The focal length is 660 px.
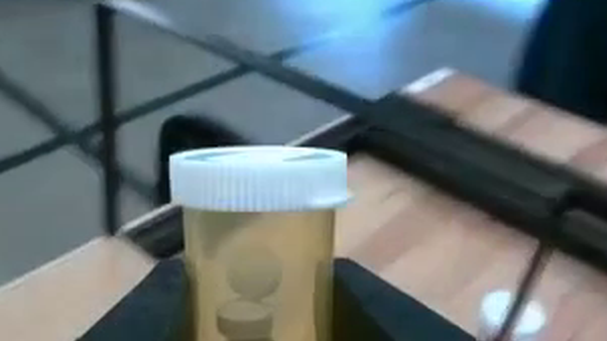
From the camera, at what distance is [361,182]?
0.501m

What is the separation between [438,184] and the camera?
501 mm

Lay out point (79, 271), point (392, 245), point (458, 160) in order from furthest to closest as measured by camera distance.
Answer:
point (458, 160) → point (392, 245) → point (79, 271)

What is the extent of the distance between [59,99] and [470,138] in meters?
1.942

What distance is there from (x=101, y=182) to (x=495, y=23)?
204.0 centimetres

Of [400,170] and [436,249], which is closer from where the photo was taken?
[436,249]

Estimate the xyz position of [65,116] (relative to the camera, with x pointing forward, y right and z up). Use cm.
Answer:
(210.4, -80.1, 18.4)

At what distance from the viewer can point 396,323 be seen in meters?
0.082

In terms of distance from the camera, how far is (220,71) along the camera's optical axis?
8.162 feet

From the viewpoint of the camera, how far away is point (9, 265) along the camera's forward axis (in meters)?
1.487

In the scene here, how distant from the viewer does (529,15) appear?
3219 millimetres

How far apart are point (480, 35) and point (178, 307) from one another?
3049 mm

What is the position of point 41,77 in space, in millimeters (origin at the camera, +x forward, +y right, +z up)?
(2313, -976, 347)

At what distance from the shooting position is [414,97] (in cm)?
62.3

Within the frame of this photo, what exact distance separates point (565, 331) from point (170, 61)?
2.291m

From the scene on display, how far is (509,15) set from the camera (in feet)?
10.502

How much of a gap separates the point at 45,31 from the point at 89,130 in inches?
34.88

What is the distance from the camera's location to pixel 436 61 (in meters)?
2.692

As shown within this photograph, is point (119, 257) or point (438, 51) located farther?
point (438, 51)

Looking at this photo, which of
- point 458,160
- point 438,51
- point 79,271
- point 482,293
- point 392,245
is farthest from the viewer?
point 438,51

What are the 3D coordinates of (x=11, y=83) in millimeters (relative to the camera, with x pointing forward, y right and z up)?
(2257, -1071, 320)

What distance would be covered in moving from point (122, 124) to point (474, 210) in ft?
5.782

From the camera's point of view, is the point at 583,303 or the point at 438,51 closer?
the point at 583,303
